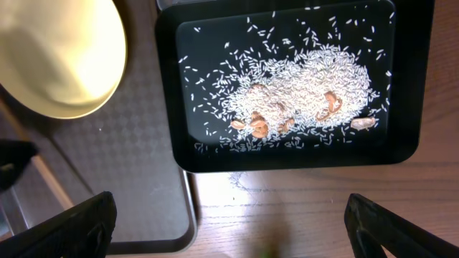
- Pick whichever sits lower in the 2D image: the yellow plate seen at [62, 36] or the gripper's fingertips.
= the gripper's fingertips
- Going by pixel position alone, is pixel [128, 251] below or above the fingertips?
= below
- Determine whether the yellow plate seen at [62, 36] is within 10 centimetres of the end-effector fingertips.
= no
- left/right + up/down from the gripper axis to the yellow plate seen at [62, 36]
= 20.9 centimetres left, 5.5 centimetres up
